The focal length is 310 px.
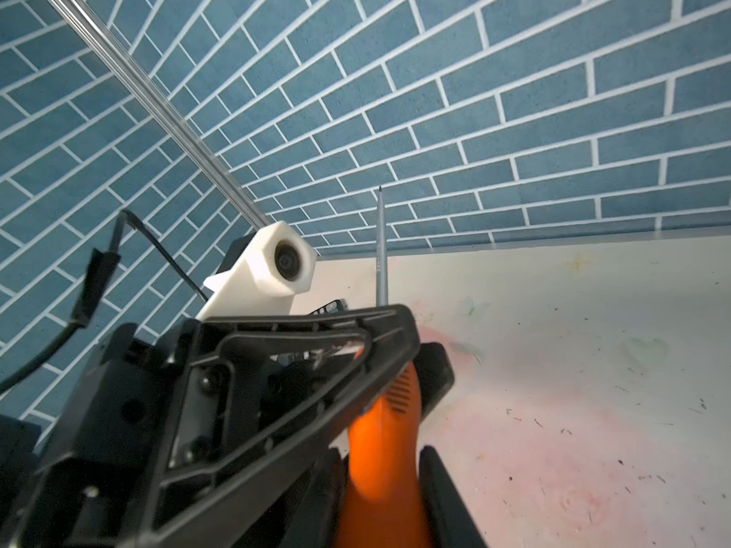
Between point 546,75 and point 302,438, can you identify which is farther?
point 546,75

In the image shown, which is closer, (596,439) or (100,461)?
(100,461)

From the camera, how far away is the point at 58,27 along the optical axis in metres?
0.576

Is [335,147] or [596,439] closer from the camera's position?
[596,439]

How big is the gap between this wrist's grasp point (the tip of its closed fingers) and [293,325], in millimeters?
48

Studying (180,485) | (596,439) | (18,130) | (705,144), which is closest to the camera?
(180,485)

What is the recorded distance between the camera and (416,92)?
1.373 ft

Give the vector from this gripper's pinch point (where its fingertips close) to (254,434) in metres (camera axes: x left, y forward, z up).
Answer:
(0.039, 0.009, 0.005)

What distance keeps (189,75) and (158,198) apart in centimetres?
23.8

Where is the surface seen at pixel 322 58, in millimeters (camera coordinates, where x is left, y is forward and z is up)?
(59, 446, 281)

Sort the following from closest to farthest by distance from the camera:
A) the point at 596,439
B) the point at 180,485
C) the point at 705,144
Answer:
1. the point at 180,485
2. the point at 596,439
3. the point at 705,144

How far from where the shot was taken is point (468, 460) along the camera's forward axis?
32.5cm

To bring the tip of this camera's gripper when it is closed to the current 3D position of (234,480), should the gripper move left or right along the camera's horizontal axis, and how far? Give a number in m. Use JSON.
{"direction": "left", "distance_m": 0.035}

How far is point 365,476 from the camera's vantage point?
2.75 inches

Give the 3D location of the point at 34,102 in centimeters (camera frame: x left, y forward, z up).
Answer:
(54.7, 54.9, 26.5)

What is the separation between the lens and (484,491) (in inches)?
11.76

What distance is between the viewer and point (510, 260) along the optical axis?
0.474 meters

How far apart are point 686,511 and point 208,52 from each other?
2.566 feet

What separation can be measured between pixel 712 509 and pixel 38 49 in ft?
3.339

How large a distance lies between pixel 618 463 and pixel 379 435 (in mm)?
312

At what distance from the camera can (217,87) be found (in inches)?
22.76

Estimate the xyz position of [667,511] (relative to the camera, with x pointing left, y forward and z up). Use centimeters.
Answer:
(-23.9, 22.6, -17.6)

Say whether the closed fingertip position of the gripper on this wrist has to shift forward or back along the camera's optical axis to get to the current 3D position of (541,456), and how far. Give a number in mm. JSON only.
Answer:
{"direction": "forward", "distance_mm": 200}

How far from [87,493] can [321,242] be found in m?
0.732

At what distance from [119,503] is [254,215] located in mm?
789

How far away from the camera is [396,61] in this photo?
403 mm

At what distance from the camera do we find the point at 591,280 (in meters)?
0.384
